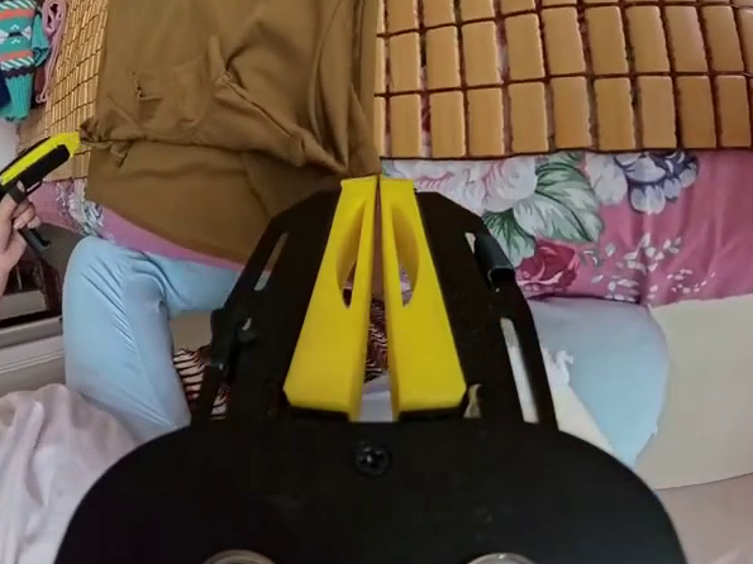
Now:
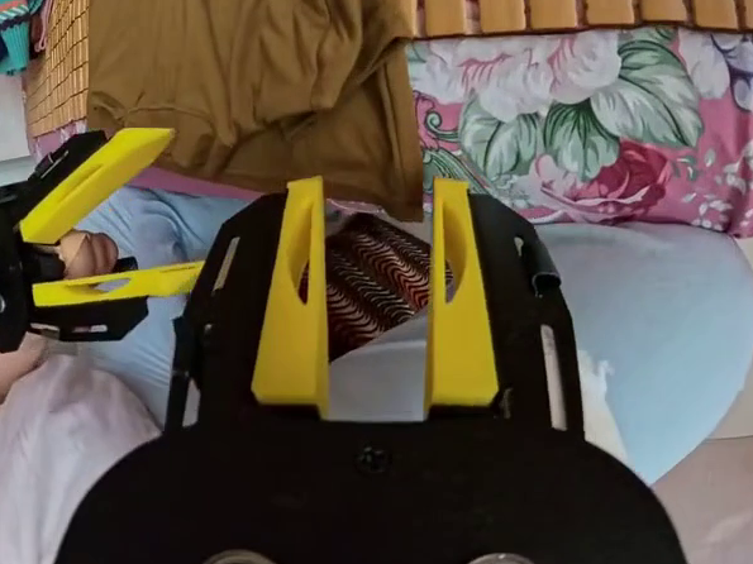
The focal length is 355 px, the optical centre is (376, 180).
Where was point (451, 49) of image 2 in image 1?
[409, 168]
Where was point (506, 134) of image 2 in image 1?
hidden
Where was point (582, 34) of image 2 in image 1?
[508, 160]
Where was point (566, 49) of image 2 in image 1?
[495, 171]
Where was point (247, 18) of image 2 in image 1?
[245, 125]
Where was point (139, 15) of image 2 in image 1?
[149, 100]
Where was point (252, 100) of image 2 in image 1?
[251, 194]
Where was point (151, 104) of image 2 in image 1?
[149, 179]
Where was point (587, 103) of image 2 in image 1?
[510, 211]
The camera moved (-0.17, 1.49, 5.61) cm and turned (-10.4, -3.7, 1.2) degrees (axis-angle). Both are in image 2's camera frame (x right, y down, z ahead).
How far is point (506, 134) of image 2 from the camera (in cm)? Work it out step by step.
Match in image 1: hidden, so can't triangulate
Depth by eye ≈ 16.4 cm
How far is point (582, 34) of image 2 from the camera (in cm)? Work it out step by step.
Match in image 1: (508, 160)
Lens distortion: too large to triangulate
Depth by eye ≈ 13.6 cm
